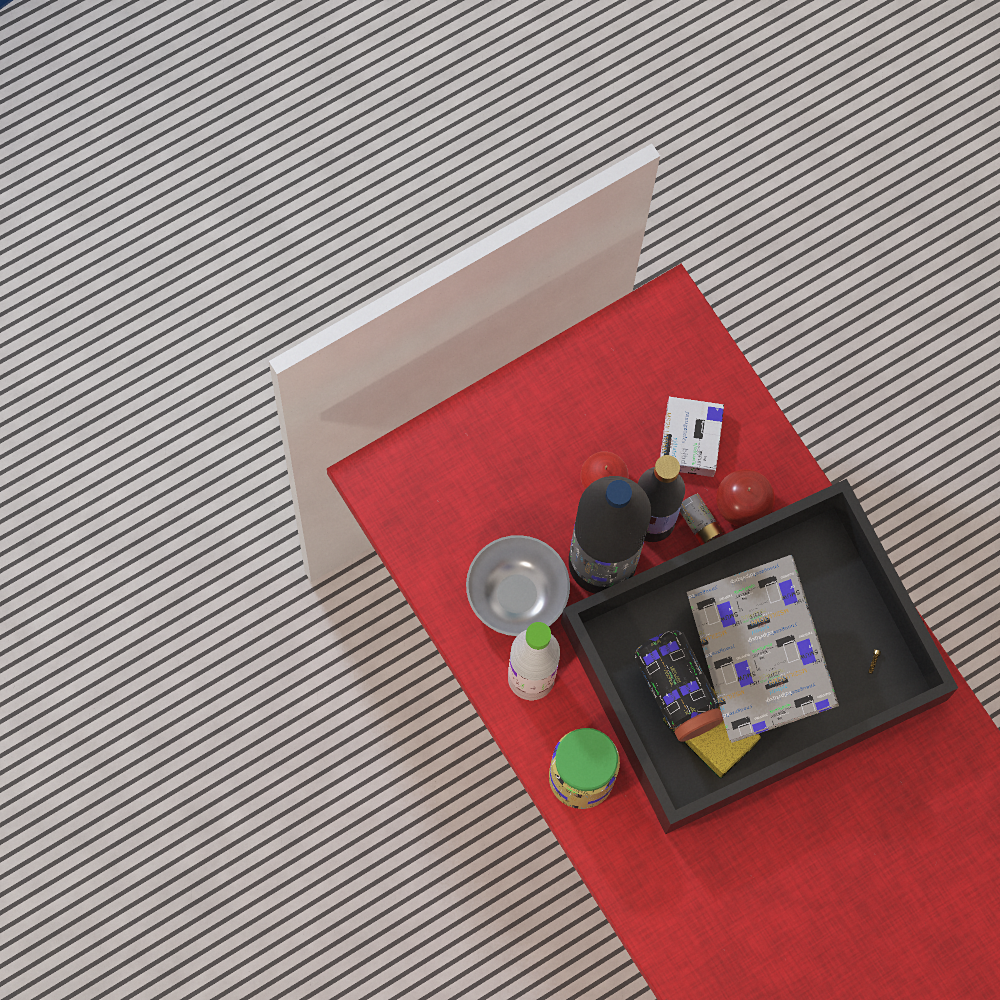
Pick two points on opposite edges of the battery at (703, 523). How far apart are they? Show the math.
Real span: about 6.2 cm
Endpoints: (687, 499), (713, 539)
Apparent span = sqrt((713 - 687)^2 + (539 - 499)^2) = 48 px
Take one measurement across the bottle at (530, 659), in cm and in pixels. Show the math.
Real span: about 5.7 cm
Endpoints: (510, 657), (557, 664)
Apparent span = sqrt((557 - 510)^2 + (664 - 657)^2) = 48 px
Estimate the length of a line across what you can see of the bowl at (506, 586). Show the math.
Real span: about 12.9 cm
Endpoints: (468, 598), (566, 570)
Apparent span = sqrt((566 - 468)^2 + (598 - 570)^2) = 102 px
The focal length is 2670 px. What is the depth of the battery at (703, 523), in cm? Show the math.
Depth = focal length * real span / apparent span = 2670 * 6.2 / 48 = 344.9 cm
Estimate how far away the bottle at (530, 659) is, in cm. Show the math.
Depth = focal length * real span / apparent span = 2670 * 5.7 / 48 = 317.1 cm
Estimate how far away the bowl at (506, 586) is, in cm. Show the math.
Depth = focal length * real span / apparent span = 2670 * 12.9 / 102 = 337.7 cm
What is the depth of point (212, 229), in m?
4.465
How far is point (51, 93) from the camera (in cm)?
452.8
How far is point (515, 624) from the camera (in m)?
3.390
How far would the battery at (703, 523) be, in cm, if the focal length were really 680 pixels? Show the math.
Depth = focal length * real span / apparent span = 680 * 6.2 / 48 = 87.8 cm
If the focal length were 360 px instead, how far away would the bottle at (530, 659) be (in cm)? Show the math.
Depth = focal length * real span / apparent span = 360 * 5.7 / 48 = 42.8 cm
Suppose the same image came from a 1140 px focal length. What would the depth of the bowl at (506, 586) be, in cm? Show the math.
Depth = focal length * real span / apparent span = 1140 * 12.9 / 102 = 144.2 cm
